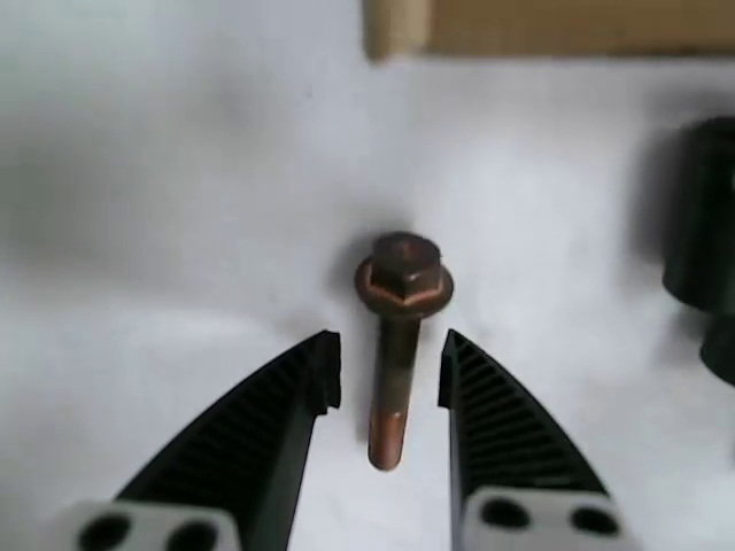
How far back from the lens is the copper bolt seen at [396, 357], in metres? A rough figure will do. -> It's 0.12 metres away.
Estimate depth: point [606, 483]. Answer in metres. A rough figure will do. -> Estimated at 0.16 metres.
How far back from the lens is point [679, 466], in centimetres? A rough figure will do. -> It's roughly 16 centimetres from the lens.
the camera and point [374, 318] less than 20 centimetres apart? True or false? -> True
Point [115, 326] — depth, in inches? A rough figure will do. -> Estimated at 5 inches.
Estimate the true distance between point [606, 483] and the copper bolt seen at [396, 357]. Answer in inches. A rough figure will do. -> 4 inches or so.
